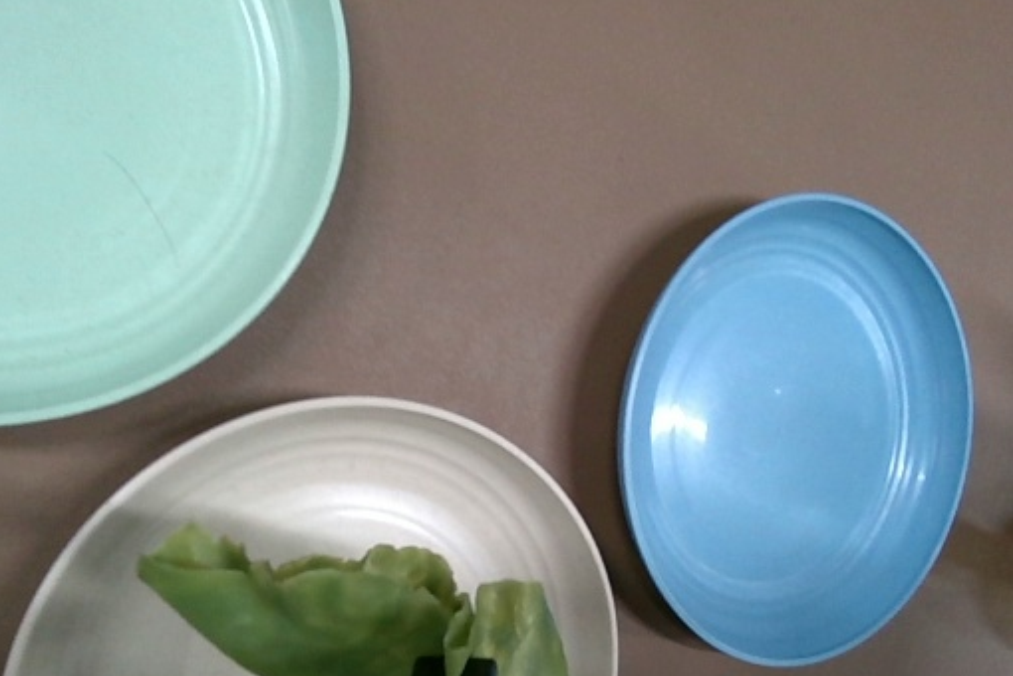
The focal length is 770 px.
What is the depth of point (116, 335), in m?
0.21
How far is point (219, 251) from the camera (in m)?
0.22
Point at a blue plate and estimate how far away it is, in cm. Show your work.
Position in the image: (799, 412)
Endpoints: (796, 195), (796, 665)
Size in pixels = 665 - 195 = 470 px
Physical size ≈ 19.2 cm
Depth = focal length · physical size / size in pixels = 770 · 19.2 / 470 = 31.5 cm
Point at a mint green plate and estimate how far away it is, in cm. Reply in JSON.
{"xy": [106, 130], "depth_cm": 21.2}
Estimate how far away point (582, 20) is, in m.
0.28
